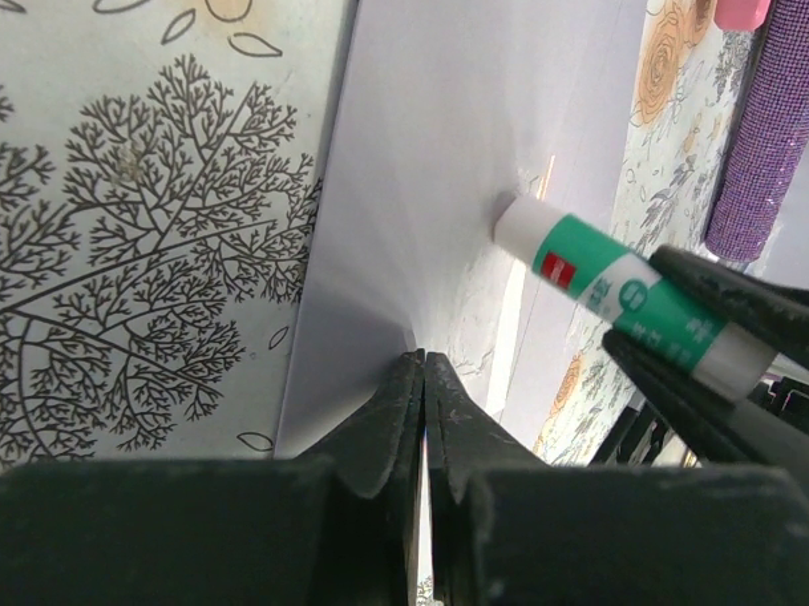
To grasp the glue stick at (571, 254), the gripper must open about 0.6 inches.
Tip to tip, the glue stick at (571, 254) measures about 2.9 inches.
